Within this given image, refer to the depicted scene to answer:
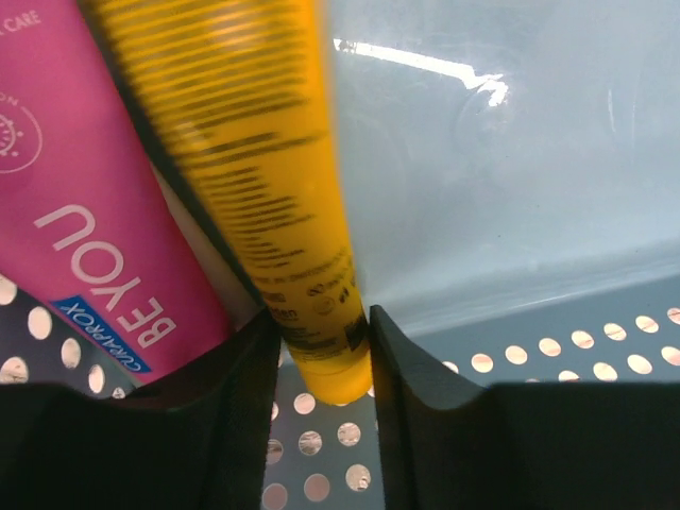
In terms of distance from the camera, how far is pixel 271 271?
4.39 inches

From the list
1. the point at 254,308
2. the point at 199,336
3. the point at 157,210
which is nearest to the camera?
the point at 157,210

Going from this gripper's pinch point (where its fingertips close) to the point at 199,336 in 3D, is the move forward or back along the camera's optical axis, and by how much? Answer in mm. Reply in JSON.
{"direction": "back", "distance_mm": 35}

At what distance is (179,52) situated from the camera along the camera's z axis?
0.243 feet

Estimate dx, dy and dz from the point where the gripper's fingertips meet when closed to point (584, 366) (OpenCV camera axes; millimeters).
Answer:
(104, 24, 17)

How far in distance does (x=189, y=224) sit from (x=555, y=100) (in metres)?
0.107

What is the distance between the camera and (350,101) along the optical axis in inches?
4.16

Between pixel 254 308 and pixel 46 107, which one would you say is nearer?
pixel 46 107

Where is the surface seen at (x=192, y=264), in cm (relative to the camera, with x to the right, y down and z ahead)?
(-3.9, 0.1, 10.9)

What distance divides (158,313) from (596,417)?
95mm

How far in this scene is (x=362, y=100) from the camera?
0.348 feet

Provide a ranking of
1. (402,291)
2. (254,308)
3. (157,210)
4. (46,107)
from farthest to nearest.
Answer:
1. (402,291)
2. (254,308)
3. (157,210)
4. (46,107)

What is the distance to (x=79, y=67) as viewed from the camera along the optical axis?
0.072 metres

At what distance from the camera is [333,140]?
0.332 ft

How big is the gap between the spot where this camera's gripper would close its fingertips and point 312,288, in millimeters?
35

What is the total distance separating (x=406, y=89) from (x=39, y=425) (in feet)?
0.331

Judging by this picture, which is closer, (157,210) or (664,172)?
(157,210)

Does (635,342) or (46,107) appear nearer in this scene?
(46,107)

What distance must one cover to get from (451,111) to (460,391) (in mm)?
76

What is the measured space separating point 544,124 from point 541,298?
9.0cm

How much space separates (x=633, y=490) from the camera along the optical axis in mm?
29

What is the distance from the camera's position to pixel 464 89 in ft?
0.359

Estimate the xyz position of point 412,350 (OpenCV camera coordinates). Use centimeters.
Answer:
(1.7, 2.2, 10.0)

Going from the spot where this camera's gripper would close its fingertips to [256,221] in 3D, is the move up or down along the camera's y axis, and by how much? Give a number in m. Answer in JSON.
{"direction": "up", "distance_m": 0.028}

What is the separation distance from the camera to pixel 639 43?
0.360 feet

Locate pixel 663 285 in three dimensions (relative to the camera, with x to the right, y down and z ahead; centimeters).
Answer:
(14.6, 1.1, 18.8)

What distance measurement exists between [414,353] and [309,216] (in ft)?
0.136
